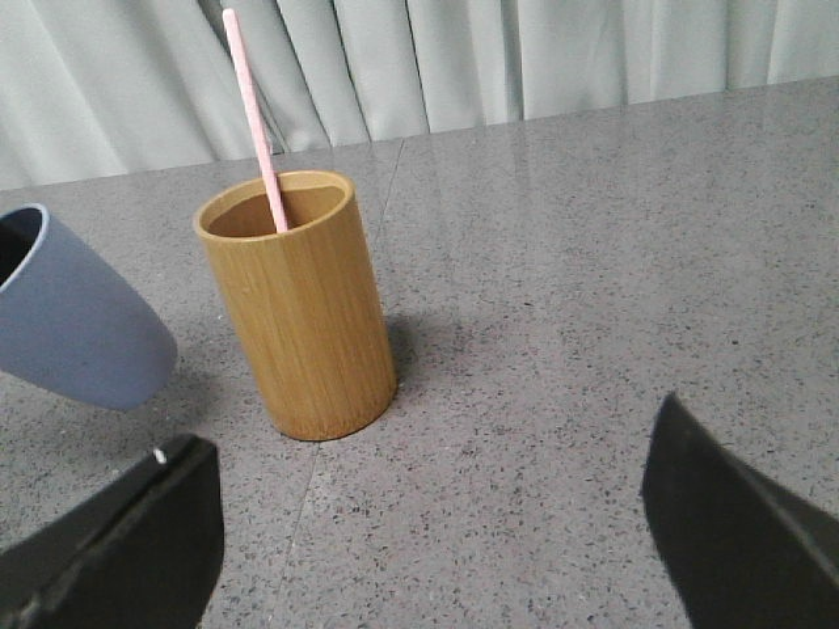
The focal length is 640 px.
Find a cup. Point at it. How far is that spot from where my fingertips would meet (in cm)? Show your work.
Where the fingertips would meet: at (431, 476), depth ≈ 11.7 cm
Cup: at (298, 287), depth ≈ 30.9 cm
Ahead = object depth − fingertip depth = 30.9 − 11.7 = 19.2 cm
Right of the fingertips ≈ -5.9 cm
Down from the fingertips ≈ -3.8 cm
Straight-line distance = √(ahead² + right² + down²) = √(19.2² + (-5.9)² + (-3.8)²) = 20.4 cm
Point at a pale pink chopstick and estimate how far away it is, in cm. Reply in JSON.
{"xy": [231, 22], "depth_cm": 32.8}
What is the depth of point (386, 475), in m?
0.338
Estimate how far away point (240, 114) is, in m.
0.757
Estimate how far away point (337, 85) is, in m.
0.729
